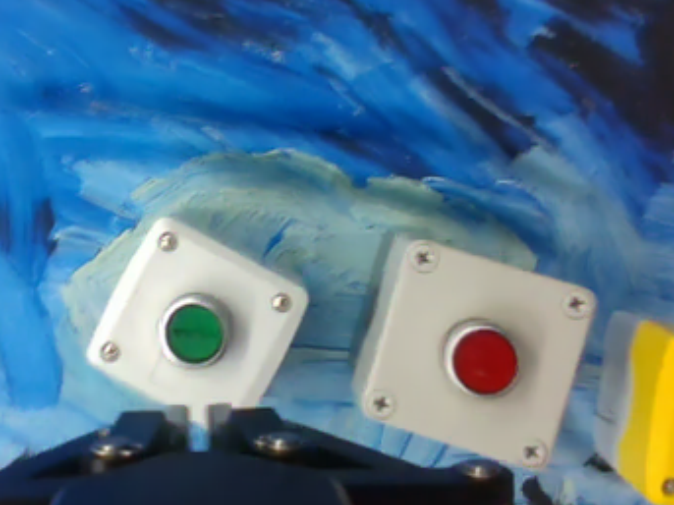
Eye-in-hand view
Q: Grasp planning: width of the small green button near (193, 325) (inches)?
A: 0.9 inches
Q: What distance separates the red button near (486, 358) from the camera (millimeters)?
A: 325 millimeters
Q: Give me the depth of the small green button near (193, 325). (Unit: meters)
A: 0.342 meters
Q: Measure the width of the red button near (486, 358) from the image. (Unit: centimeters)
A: 2.4 centimeters
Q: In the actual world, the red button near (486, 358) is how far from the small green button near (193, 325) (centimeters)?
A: 10.9 centimeters
